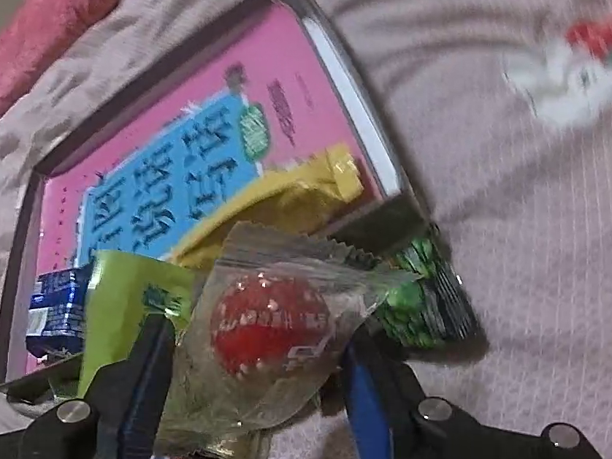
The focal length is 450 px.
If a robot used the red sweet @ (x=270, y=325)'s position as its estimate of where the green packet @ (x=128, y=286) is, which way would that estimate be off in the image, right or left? right
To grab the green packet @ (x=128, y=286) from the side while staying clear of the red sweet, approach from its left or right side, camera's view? left
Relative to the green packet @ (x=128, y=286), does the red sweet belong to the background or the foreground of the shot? the foreground
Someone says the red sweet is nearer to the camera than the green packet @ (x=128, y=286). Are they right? yes
